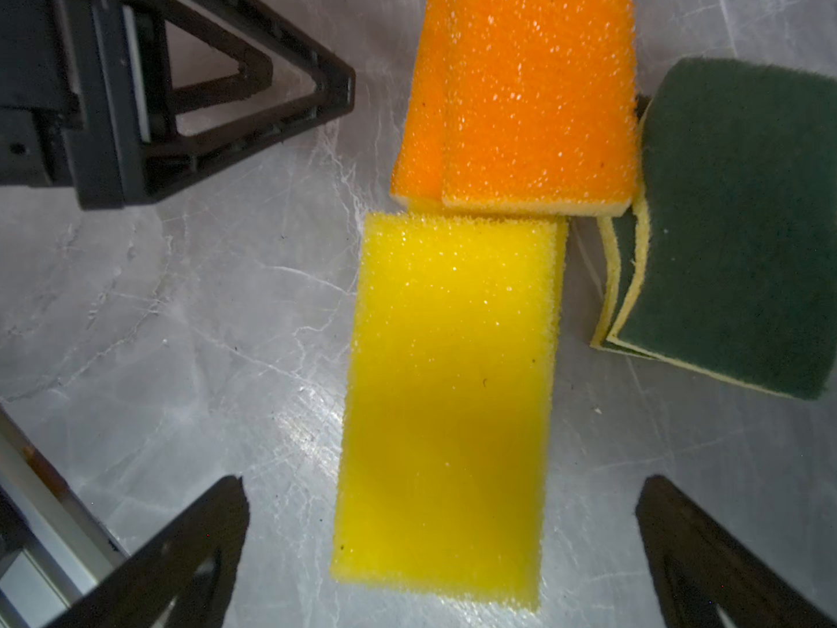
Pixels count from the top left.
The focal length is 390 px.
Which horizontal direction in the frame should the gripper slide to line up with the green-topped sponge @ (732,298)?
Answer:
right
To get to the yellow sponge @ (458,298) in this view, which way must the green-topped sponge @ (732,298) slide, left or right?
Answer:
left
